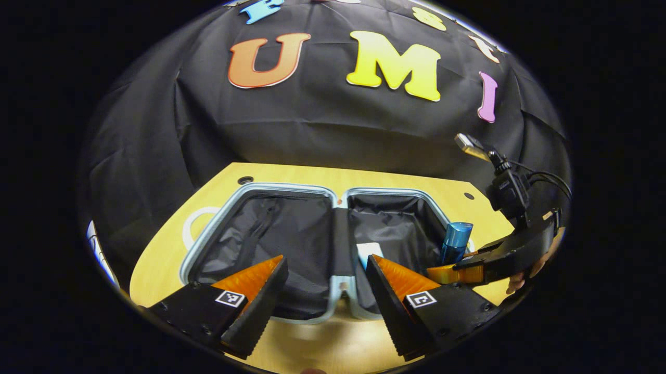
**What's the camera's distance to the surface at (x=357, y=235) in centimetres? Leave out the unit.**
31.0

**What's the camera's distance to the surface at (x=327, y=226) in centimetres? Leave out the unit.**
28.0

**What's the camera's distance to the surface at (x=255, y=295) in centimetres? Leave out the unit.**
7.0

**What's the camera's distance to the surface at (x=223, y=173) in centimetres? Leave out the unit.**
48.4

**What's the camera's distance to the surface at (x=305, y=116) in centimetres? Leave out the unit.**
47.7

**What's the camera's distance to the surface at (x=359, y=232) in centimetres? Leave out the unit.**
31.6

